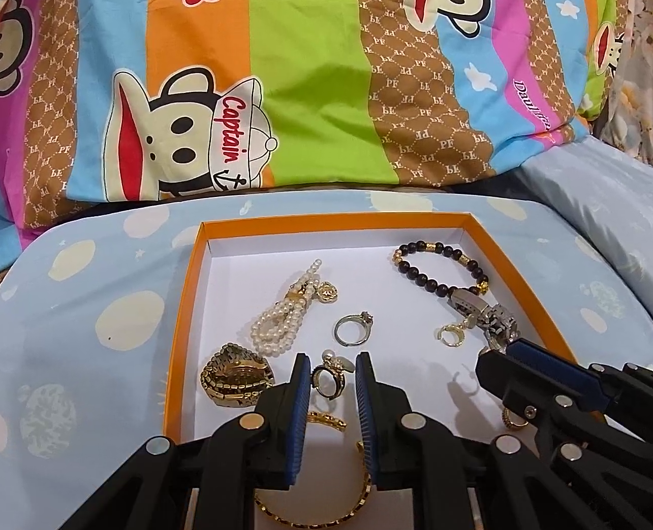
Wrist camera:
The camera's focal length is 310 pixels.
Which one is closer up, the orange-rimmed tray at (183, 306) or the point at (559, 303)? the orange-rimmed tray at (183, 306)
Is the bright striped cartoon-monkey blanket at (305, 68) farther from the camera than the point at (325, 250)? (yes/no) yes
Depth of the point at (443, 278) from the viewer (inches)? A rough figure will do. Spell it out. eight inches
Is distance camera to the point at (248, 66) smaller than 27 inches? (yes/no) yes
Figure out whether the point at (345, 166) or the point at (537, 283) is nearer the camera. the point at (537, 283)
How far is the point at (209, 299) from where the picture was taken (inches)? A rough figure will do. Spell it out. seven inches
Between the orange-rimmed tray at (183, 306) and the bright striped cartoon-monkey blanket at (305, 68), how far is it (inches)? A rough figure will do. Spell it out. thirteen inches
